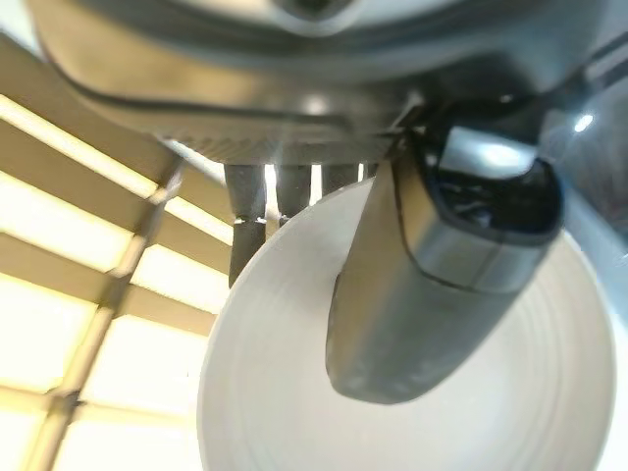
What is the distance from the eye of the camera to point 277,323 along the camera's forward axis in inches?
4.54

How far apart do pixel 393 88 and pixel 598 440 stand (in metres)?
0.161

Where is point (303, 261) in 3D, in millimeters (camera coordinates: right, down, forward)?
(-9, 5, 111)

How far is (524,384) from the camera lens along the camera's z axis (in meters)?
0.135

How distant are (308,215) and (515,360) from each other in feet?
0.382

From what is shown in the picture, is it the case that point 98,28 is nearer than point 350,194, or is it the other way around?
point 98,28

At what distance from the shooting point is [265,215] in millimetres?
132

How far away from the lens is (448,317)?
5.7 cm

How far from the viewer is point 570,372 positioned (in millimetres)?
130

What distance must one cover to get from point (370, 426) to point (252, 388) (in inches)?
2.14

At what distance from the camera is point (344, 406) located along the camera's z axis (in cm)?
12.9

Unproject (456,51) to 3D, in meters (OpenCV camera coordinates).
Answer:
(0.019, -0.029, 0.043)

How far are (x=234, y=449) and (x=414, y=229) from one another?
105 millimetres

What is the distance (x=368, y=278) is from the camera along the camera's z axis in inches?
2.58

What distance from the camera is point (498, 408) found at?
135 millimetres

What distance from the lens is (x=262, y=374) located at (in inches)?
4.58

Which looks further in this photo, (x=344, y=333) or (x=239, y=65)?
(x=344, y=333)

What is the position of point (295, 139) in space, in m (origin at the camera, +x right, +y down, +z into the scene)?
(-0.007, -0.023, 0.062)

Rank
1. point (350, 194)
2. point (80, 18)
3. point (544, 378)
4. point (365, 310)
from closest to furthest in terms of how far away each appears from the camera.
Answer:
point (80, 18), point (365, 310), point (350, 194), point (544, 378)

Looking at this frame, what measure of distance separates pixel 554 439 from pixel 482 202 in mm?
136

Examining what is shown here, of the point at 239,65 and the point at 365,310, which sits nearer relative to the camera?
the point at 239,65

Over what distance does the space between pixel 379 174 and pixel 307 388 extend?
0.102 metres

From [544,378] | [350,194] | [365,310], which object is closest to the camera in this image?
[365,310]
